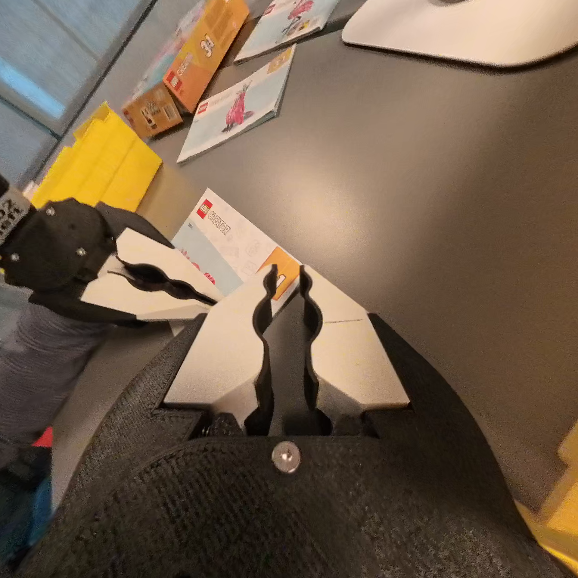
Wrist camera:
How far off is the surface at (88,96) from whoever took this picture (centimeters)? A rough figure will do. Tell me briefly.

The depth is 217cm.

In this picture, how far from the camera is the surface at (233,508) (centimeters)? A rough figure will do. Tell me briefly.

Roughly 4cm from the viewpoint.

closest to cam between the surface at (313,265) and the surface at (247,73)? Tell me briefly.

The surface at (313,265) is closer.

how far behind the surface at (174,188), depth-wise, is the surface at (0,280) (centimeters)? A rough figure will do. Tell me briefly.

My estimate is 162cm.

